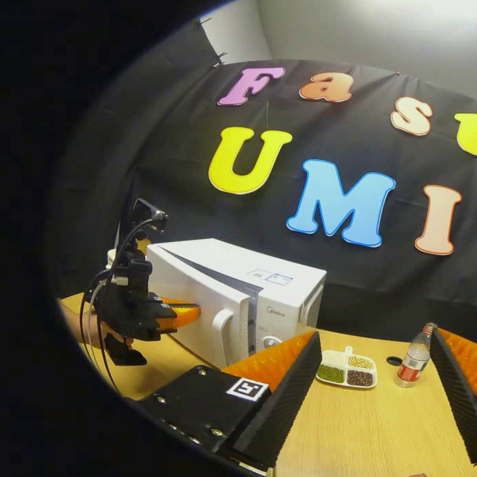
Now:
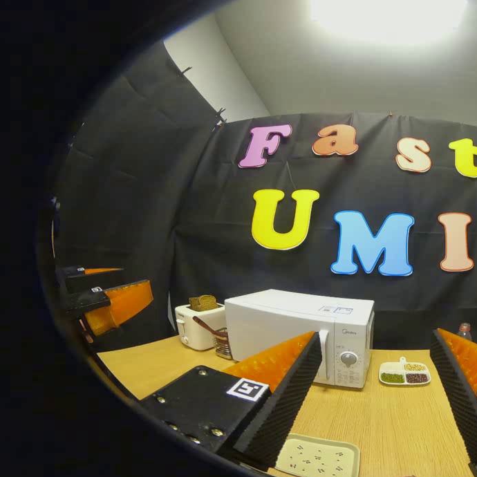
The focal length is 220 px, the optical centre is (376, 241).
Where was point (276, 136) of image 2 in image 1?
[265, 77]
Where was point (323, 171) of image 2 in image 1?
[304, 115]
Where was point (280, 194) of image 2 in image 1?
[249, 133]
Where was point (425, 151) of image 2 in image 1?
[426, 115]
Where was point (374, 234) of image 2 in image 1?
[345, 192]
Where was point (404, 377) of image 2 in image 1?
[345, 374]
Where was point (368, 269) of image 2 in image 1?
[330, 231]
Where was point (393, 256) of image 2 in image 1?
[362, 221]
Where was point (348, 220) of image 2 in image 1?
[318, 170]
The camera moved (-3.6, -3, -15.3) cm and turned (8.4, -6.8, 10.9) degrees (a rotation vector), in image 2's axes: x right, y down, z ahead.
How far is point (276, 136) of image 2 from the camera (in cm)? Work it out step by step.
In image 1: (265, 77)
Lens distortion: too large to triangulate
Depth ≈ 101.2 cm
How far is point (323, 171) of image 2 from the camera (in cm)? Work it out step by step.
In image 1: (304, 115)
Lens distortion: too large to triangulate
Depth ≈ 98.8 cm
